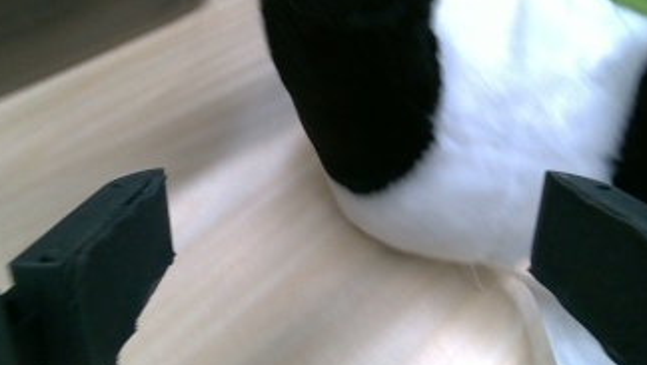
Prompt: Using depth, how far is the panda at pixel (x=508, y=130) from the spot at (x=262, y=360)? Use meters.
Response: about 0.124m

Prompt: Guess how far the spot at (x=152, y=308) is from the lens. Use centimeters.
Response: about 16.6cm

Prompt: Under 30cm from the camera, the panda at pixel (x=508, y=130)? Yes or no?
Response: yes

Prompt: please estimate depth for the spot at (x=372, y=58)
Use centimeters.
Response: about 12.9cm

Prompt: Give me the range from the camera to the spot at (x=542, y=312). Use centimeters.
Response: about 20.1cm

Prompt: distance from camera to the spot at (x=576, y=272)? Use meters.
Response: about 0.084m

